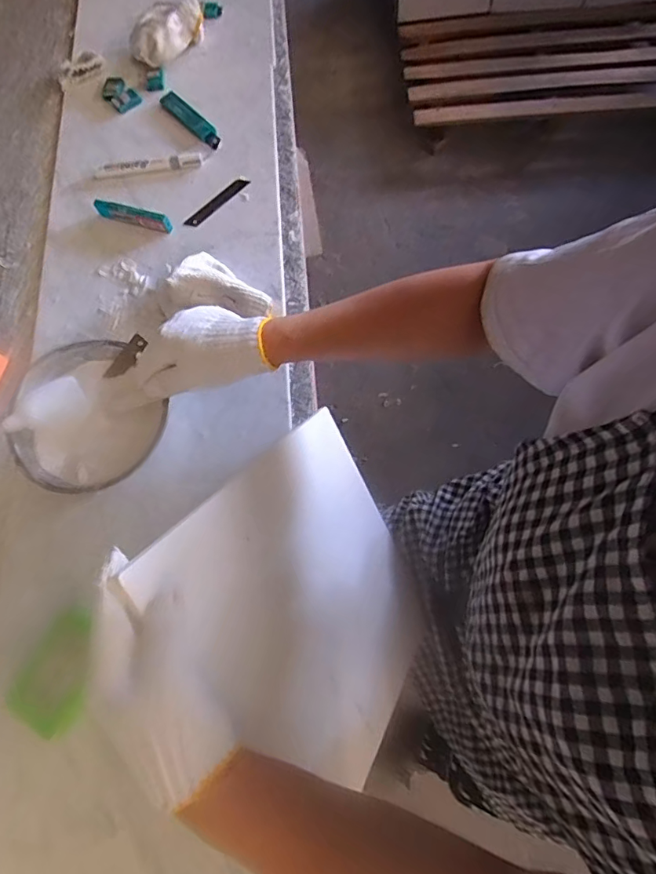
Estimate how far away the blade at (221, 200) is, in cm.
63.6
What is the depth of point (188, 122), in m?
0.671
